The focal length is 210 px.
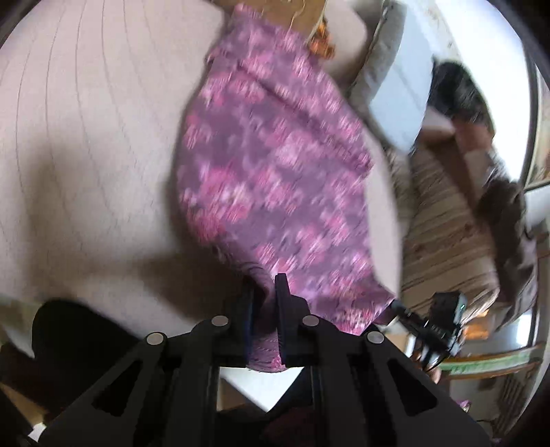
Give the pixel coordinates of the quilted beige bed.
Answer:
[86,137]

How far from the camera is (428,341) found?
0.222 m

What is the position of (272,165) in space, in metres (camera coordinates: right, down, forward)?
(0.009, -0.070, 0.242)

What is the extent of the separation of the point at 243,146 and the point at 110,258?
0.529 ft

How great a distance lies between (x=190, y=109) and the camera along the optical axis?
167mm

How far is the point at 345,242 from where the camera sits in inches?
12.81

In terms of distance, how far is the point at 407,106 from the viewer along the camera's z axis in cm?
48.2

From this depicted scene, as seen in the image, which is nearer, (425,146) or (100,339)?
(100,339)

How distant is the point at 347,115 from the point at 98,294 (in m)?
0.566

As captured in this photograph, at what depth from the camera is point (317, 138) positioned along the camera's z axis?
34.1 centimetres

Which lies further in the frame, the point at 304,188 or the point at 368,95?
the point at 368,95

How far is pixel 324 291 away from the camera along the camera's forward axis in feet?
0.894

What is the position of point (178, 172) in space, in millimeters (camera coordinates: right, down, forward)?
(-65, -40, 146)

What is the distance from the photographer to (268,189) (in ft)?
0.745

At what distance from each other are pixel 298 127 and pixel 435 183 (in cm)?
66.6

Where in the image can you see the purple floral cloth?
(268, 179)

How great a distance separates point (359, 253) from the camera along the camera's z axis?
1.145 ft

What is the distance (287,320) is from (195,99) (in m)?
0.199

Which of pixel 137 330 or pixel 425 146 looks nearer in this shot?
pixel 137 330
